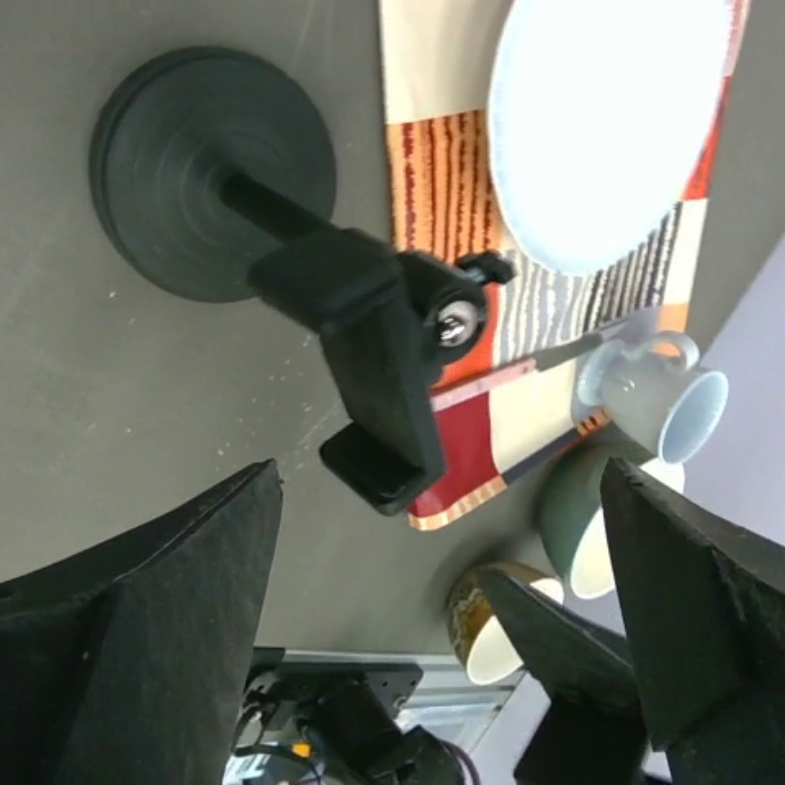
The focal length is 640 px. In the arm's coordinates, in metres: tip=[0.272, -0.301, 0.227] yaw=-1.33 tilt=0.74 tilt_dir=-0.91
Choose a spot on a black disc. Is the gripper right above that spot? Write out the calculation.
Black disc: at (201, 115)
Where the gripper would land: (152, 247)
Error right in the image ≈ 0.033 m
Error up in the image ≈ 0.050 m
Image right, in the arm's axes = (cos(yaw), sin(yaw)) = (cos(-1.33), sin(-1.33)) = (0.238, -0.971)
Image up, in the arm's axes = (-sin(yaw), cos(yaw)) = (0.971, 0.238)
Move = error right · image right + error up · image up = 0.033 · (0.238, -0.971) + 0.050 · (0.971, 0.238) = (0.056, -0.020) m
Target = tip + move = (0.272, -0.301) + (0.056, -0.020) = (0.328, -0.321) m
Length of the move = √(0.056² + (-0.020)²) = 0.059 m
Lined up (within 0.02 m)? 0.059 ≥ 0.02, so no
